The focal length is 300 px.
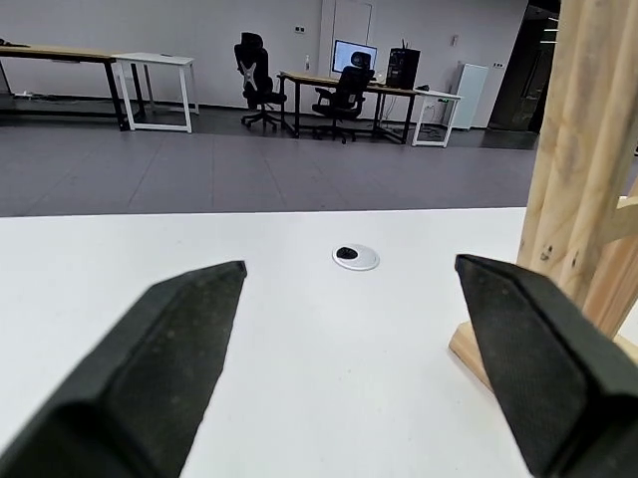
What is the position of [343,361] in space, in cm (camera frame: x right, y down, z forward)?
(1.1, 8.9, 24.8)

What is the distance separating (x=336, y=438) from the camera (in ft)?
0.645

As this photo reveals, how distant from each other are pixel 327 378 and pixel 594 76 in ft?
0.777

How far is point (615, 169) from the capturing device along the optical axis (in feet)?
0.469

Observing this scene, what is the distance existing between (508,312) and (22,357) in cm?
30.6

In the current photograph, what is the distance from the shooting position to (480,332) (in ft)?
0.272

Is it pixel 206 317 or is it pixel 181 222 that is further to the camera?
pixel 181 222

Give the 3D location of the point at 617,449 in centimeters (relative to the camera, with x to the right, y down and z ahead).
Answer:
(4.4, 3.0, 4.4)

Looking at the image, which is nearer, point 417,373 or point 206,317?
point 206,317

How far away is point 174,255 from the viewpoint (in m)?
0.336

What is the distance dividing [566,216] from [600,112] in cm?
5.2

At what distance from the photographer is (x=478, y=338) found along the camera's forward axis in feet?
0.275

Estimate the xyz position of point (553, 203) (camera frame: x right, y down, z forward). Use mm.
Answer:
(123, -28, 166)

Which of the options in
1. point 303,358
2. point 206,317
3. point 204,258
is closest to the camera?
point 206,317

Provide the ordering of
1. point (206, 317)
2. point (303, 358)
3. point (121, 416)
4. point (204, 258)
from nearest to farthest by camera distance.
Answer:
1. point (121, 416)
2. point (206, 317)
3. point (303, 358)
4. point (204, 258)

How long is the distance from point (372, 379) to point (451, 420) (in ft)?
0.200

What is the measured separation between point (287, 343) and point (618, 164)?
0.783 ft

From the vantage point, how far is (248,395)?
8.33 inches

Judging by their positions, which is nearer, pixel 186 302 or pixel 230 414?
pixel 186 302

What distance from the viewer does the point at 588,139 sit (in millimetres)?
145

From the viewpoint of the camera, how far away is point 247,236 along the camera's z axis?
1.286ft

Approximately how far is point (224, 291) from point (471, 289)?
71 mm

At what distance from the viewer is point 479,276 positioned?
0.083m
